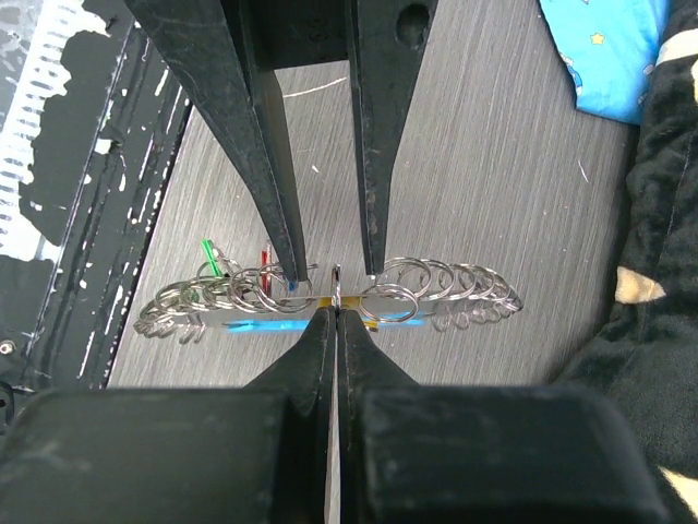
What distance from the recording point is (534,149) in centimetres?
42.0

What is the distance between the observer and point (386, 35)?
3.76 inches

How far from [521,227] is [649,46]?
228 mm

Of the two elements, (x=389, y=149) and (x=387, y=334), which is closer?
(x=389, y=149)

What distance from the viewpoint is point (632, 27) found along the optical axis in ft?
1.401

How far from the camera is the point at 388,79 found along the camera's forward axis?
0.338 ft

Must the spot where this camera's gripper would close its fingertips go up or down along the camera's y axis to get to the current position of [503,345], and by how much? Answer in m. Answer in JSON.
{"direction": "down", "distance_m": 0.058}

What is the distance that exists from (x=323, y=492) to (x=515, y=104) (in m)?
0.435

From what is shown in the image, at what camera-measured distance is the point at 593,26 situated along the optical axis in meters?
0.419

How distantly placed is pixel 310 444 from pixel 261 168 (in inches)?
3.29

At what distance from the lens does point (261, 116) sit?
10.8cm

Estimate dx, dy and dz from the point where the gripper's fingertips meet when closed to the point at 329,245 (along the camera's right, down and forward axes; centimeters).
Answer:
(-1.0, -3.7, 23.4)

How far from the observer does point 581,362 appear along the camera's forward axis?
14.78 inches

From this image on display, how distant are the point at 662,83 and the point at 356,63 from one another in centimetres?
41.6

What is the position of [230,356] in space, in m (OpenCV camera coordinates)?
(-0.096, 0.077, 0.367)

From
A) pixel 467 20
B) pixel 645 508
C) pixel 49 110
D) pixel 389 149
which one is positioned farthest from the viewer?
pixel 467 20

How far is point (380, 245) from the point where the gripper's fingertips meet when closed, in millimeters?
31

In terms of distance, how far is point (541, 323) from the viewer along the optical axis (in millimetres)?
419

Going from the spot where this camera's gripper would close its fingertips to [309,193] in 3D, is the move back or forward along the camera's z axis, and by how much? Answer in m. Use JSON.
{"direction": "forward", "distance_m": 0.232}

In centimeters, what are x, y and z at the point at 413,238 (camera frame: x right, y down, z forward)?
(6.5, -2.6, 39.8)

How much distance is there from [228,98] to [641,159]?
1.383 ft

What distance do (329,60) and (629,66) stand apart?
16.29 inches

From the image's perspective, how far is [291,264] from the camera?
0.140 metres

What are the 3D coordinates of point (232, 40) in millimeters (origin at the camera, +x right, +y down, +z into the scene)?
(-24, -50, 94)

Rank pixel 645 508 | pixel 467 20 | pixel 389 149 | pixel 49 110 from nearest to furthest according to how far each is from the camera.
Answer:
pixel 645 508 → pixel 389 149 → pixel 49 110 → pixel 467 20

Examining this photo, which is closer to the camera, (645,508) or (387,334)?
(645,508)

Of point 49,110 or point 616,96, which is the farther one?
point 616,96
